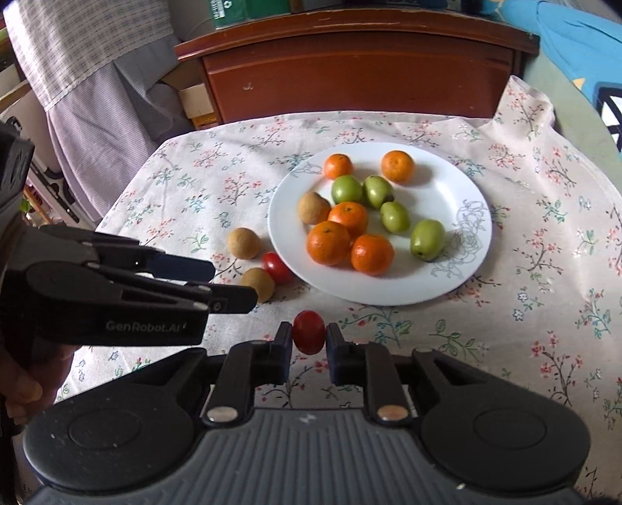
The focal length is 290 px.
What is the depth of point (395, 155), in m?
0.26
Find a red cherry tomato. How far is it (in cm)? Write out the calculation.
Position in the image: (277, 267)
Opposite edges: (264, 254), (288, 283)
Size in pixels = √((288 − 264)² + (283 − 254)²) = 38 px
True size ≈ 3.1 cm
Distance from the camera = focal length × true size ÷ size in pixels = 290 × 3.1 ÷ 38 = 23.7 cm
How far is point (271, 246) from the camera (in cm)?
25.5
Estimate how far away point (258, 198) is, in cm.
29.9
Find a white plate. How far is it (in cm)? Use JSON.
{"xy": [458, 194], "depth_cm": 24.7}
